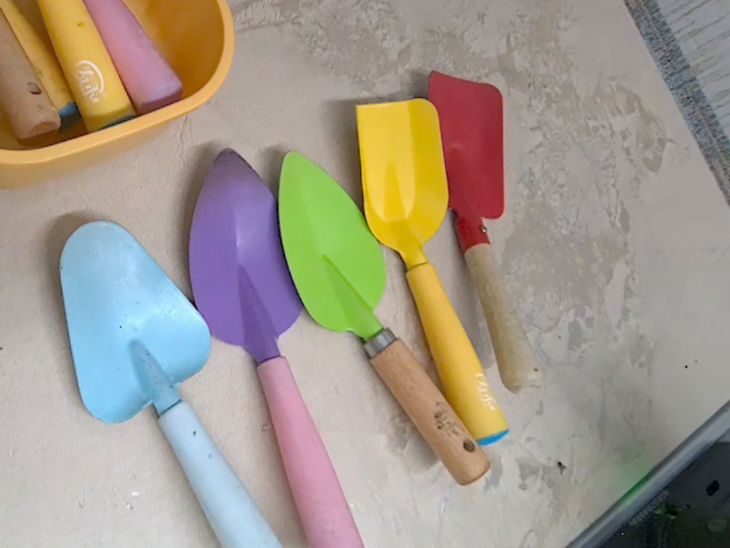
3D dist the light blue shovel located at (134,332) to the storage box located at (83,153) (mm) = 87
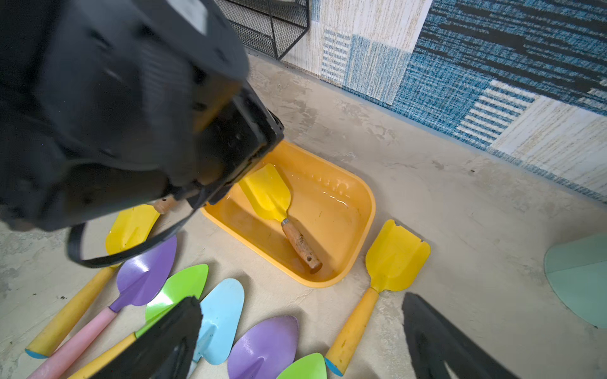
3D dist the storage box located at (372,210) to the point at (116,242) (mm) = 406
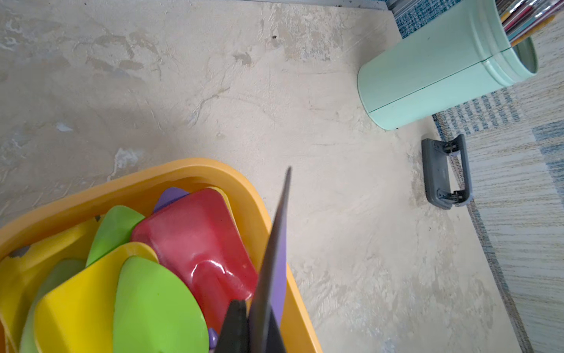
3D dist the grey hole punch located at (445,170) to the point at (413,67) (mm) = 202
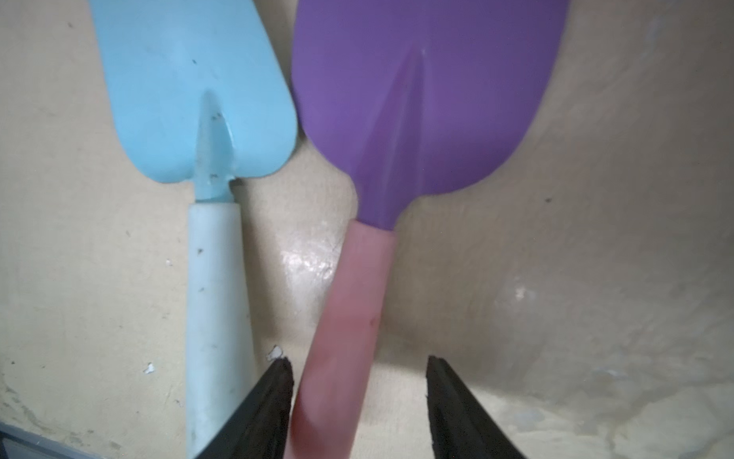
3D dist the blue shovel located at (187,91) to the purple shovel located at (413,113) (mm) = 83
